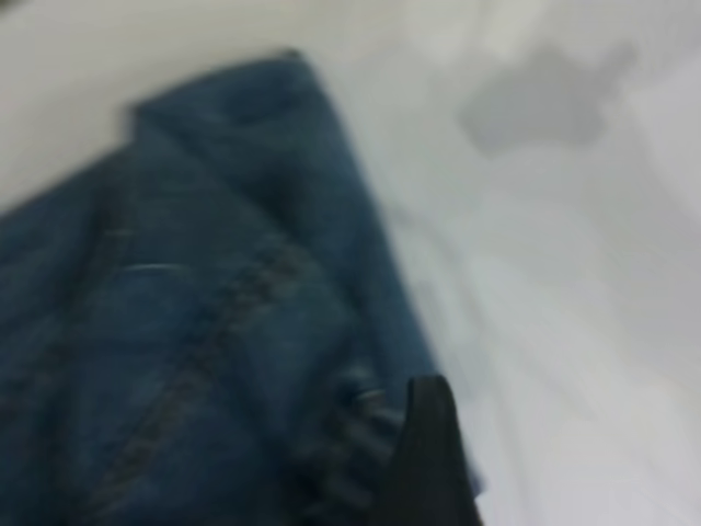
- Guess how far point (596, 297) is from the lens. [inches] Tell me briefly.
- 11.4 inches.
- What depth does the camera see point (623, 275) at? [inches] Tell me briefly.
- Estimated at 11.6 inches.
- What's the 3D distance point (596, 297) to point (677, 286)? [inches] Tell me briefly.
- ~1.5 inches
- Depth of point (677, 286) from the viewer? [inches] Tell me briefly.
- Somewhere near 11.7 inches.
